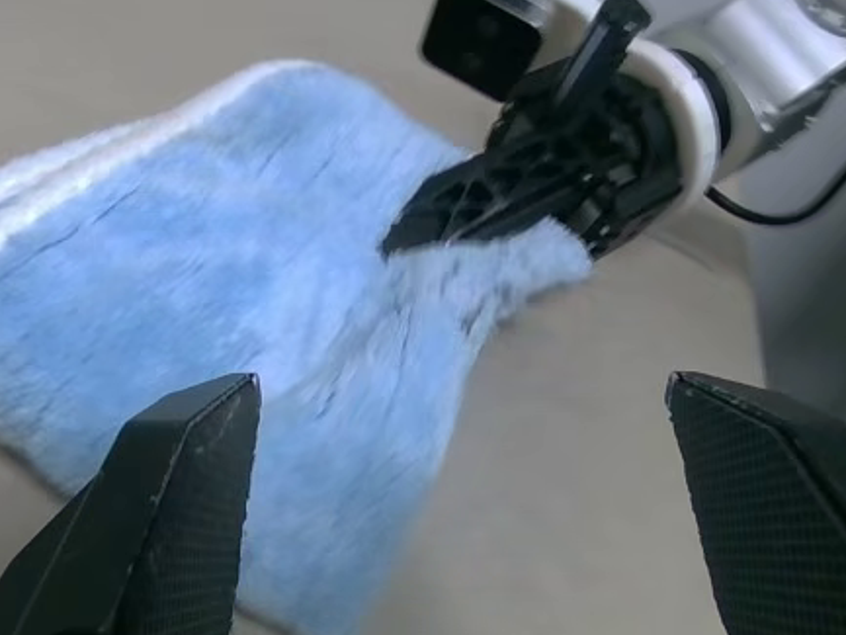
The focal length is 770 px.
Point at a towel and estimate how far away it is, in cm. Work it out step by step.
Pixel: (141, 260)
Edge pixels: (16, 160), (446, 440)
Size in pixels = √((446 - 16)² + (440 - 160)²) = 513 px
Physical size ≈ 13.8 cm
Distance from the camera = focal length × physical size / size in pixels = 770 × 13.8 / 513 = 20.7 cm
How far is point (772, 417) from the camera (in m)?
0.080
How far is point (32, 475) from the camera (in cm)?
16.5
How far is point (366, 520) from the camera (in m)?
0.178
